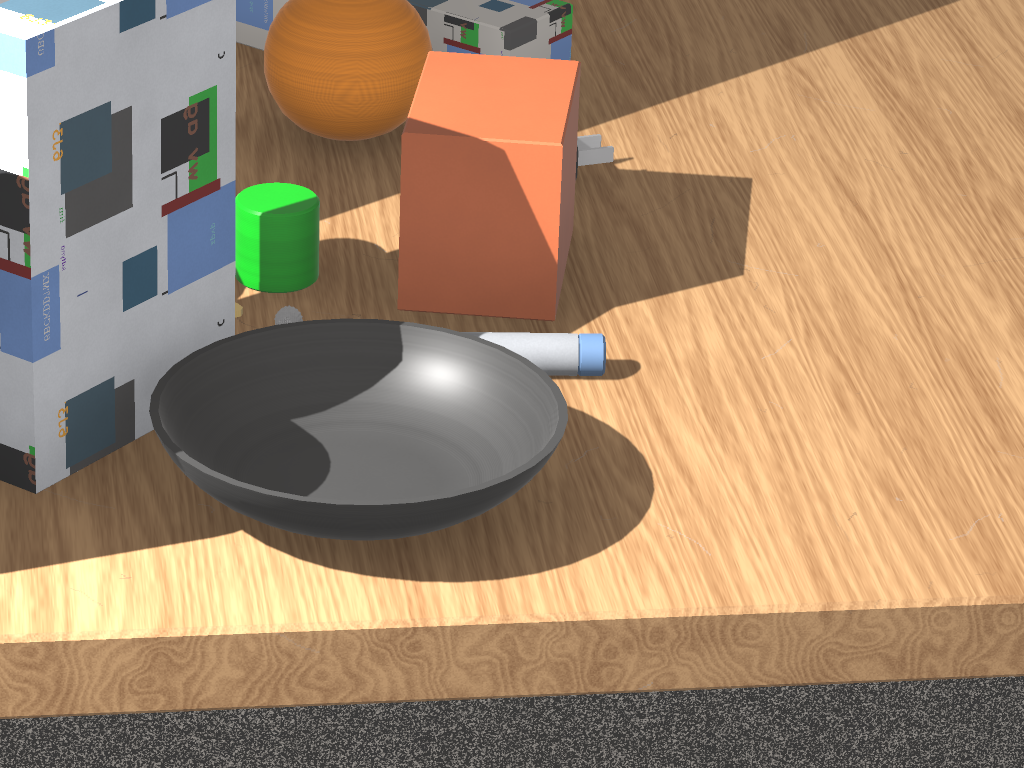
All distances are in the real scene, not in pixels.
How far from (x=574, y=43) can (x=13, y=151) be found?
0.482 meters

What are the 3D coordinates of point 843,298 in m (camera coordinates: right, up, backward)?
(0.123, 0.032, -1.372)

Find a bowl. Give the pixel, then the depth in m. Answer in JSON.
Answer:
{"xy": [358, 425], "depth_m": 1.253}

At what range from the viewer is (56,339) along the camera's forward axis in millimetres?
1196

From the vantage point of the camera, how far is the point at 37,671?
113.4cm

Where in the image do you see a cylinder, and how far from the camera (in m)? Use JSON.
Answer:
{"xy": [277, 237], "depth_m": 1.348}

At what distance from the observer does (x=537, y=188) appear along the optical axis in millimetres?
1322

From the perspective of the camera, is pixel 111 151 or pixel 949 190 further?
pixel 949 190

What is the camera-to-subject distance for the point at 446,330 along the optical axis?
126.2 cm

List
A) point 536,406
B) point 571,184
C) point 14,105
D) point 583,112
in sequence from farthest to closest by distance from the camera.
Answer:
point 583,112
point 571,184
point 536,406
point 14,105

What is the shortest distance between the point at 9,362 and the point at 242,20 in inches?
16.33

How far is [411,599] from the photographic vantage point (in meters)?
1.157

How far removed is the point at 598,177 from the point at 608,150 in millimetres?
15

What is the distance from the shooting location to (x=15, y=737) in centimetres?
221.4

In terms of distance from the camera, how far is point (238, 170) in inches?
57.53

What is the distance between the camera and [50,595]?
3.777 ft

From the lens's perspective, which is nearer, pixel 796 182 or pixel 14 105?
pixel 14 105

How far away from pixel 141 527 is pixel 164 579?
1.39 inches

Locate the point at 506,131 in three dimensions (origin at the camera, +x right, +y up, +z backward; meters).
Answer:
(-0.002, 0.090, -1.323)
